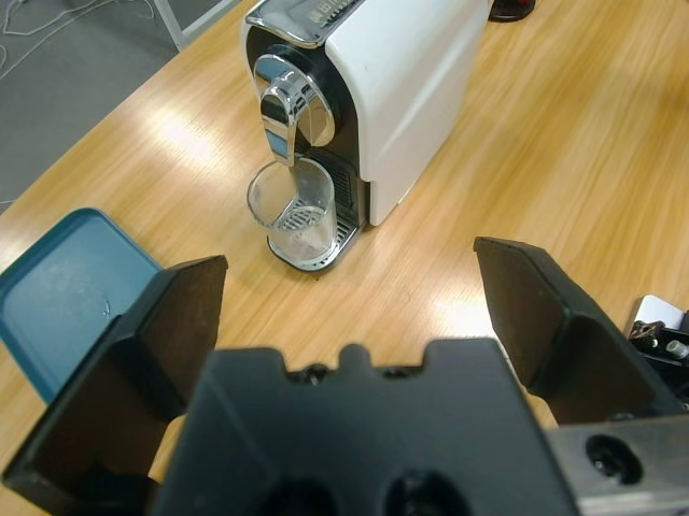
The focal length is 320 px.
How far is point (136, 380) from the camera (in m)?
0.077
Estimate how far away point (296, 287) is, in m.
0.351
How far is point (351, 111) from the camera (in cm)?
20.3
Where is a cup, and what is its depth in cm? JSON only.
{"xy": [292, 204], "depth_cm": 35.0}
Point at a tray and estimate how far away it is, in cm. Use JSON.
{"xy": [64, 285], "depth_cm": 35.9}
